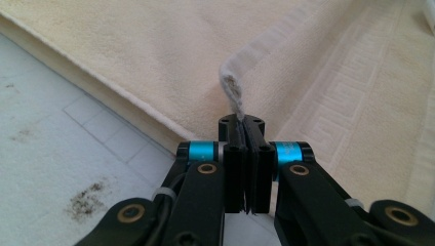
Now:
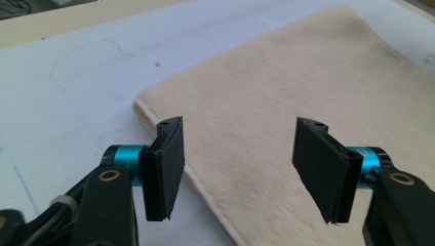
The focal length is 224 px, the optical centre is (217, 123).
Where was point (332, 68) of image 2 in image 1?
out of view
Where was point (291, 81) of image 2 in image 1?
out of view
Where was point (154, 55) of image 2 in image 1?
out of view
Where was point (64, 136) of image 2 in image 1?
out of view
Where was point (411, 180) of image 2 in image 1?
on the gripper
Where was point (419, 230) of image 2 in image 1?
on the gripper
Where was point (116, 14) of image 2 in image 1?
out of view
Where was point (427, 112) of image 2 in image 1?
out of view
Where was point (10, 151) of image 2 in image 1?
out of view
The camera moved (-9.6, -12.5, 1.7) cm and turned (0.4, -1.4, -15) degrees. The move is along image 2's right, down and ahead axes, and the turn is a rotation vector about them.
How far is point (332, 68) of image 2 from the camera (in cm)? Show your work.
Match in image 1: out of view, so can't triangulate
Depth by eye ≈ 28.9 cm
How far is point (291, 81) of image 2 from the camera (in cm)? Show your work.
Match in image 1: out of view, so can't triangulate
Depth by eye ≈ 26.1 cm
